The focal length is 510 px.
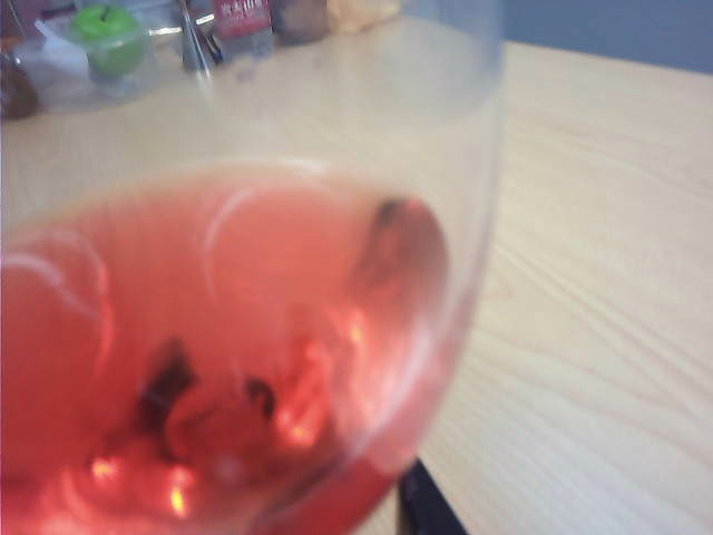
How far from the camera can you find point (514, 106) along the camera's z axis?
19.59 inches

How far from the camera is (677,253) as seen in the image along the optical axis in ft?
0.893

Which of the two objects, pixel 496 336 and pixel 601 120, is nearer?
pixel 496 336

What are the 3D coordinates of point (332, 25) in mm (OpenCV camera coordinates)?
(-48, -385, 813)

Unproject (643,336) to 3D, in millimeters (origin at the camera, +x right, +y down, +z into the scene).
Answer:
(125, 31, 227)

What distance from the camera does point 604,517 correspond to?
164 mm

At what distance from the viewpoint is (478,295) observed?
265 mm

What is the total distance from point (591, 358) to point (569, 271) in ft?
0.211

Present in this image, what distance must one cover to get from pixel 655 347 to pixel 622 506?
0.081 metres

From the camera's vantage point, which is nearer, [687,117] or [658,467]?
[658,467]

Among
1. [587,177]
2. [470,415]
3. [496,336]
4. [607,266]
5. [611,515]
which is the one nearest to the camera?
[611,515]

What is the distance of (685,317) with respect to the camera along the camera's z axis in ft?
0.765

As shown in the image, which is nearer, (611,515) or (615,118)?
(611,515)

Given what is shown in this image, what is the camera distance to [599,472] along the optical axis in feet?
0.583

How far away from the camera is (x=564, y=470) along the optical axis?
0.180 meters

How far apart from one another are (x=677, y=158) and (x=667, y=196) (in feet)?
0.198

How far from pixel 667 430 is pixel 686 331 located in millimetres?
59

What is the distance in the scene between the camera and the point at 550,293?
25.9cm

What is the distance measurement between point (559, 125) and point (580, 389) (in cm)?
30.2

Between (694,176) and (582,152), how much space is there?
0.079 metres

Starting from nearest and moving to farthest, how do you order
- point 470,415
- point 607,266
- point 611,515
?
1. point 611,515
2. point 470,415
3. point 607,266

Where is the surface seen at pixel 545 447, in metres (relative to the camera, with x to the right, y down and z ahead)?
(0.067, 0.067, 0.188)

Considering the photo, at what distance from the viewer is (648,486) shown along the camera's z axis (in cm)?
17.1
